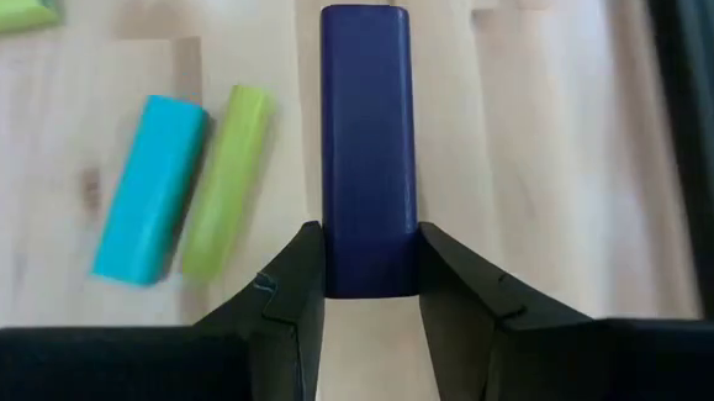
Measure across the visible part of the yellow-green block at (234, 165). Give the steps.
True span ≈ 8.1 cm
Edge pixels: (197, 281), (259, 88)
Span in the image = √((259 − 197)² + (281 − 88)²) = 203 px
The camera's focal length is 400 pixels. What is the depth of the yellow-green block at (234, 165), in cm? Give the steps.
Distance from the camera = focal length × true span / span in the image = 400 × 8.1 / 203 = 16.0 cm
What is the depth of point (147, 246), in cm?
15.5
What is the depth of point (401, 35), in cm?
10.8
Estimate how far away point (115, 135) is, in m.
0.17
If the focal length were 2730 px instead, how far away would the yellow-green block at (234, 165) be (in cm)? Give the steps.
Distance from the camera = focal length × true span / span in the image = 2730 × 8.1 / 203 = 108.9 cm
